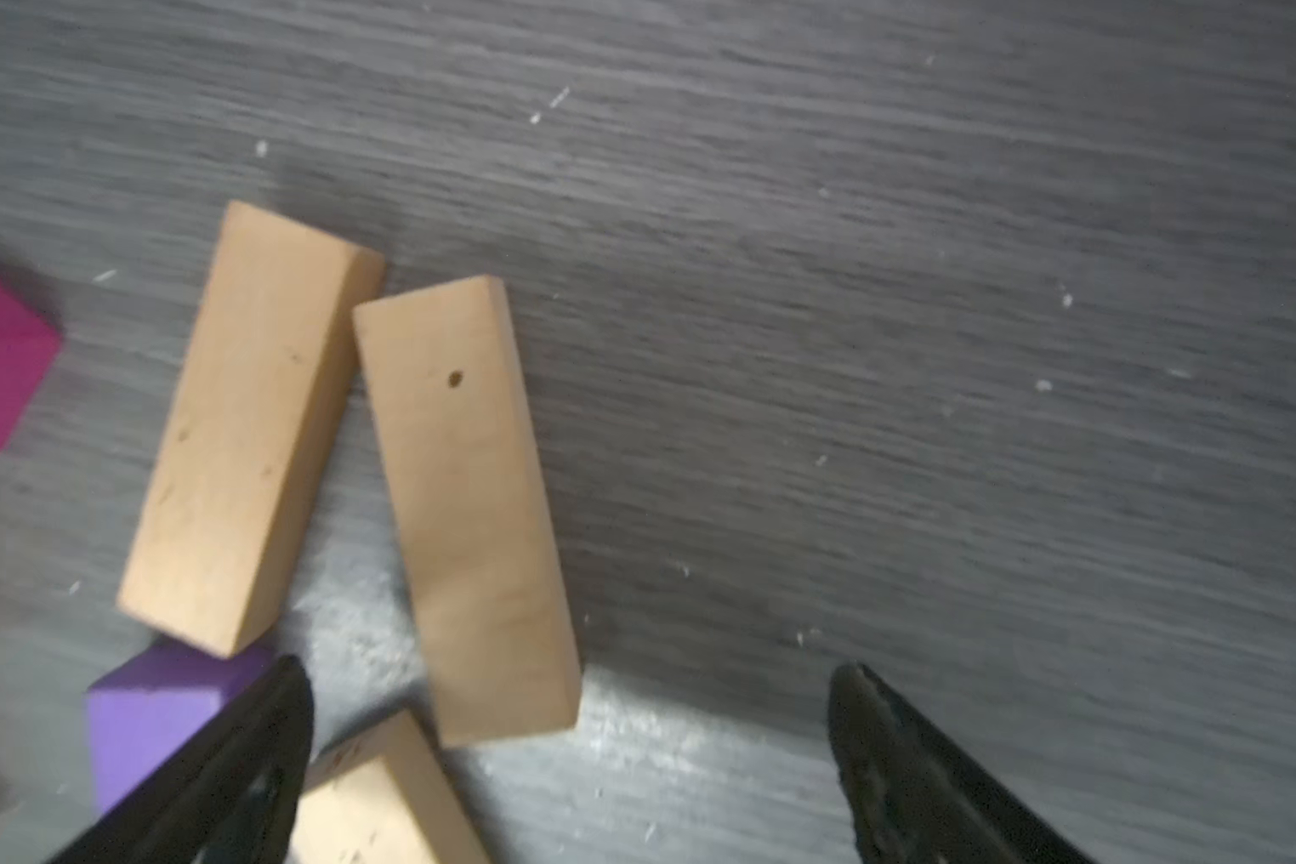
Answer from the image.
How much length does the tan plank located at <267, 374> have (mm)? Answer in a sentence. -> It's 76 mm long.
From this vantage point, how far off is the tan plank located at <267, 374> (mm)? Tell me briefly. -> About 103 mm from the camera.
